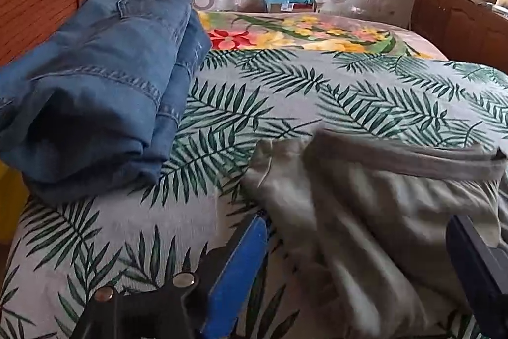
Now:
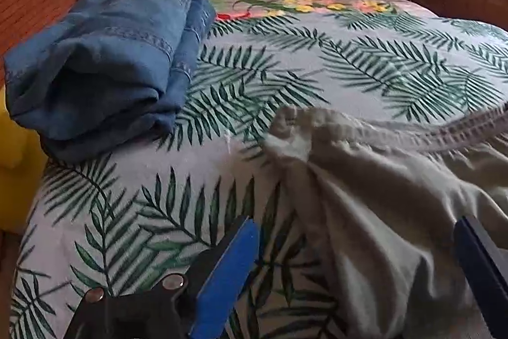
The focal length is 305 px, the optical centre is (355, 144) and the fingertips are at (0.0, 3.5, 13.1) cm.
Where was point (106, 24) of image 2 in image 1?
[91, 61]
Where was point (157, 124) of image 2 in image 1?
[142, 174]
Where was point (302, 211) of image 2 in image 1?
[291, 285]
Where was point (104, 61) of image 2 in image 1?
[85, 107]
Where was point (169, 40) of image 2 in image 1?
[156, 83]
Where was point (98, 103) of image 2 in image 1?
[80, 148]
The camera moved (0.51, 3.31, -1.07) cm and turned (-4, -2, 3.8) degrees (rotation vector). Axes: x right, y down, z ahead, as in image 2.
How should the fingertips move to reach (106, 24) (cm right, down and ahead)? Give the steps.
Match in image 1: (91, 61)
Lens distortion: too large to triangulate
Depth ≈ 15.3 cm
Right of the camera ≈ -18.1 cm
Down from the camera ≈ -8.8 cm
Offset = (right, down, depth) - fingertips = (-18.1, -8.8, 15.3) - (0.0, 3.5, 13.1) = (-18.1, -12.3, 2.2) cm
Between the fingers? no
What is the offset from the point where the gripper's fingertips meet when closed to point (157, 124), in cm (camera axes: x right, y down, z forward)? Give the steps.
Match in image 1: (142, 174)
Lens distortion: too large to triangulate
Depth ≈ 19.1 cm
Right of the camera ≈ -14.6 cm
Down from the camera ≈ -1.5 cm
Offset = (right, down, depth) - fingertips = (-14.6, -1.5, 19.1) - (0.0, 3.5, 13.1) = (-14.6, -5.0, 6.0) cm
Between the fingers? no
